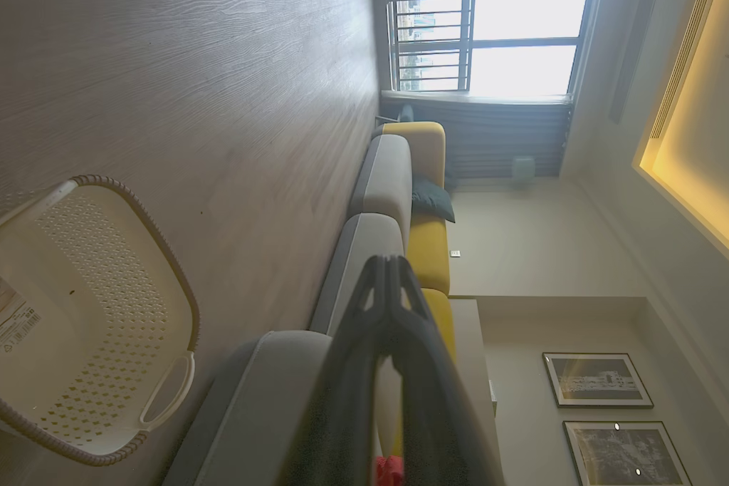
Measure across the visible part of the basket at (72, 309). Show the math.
Real span ≈ 28.4 cm
Opposite edges: (72, 178), (72, 459)
Apparent span = 459 - 178 = 281 px
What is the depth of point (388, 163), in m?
2.40
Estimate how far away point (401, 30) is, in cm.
344.3
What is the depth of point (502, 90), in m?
3.68
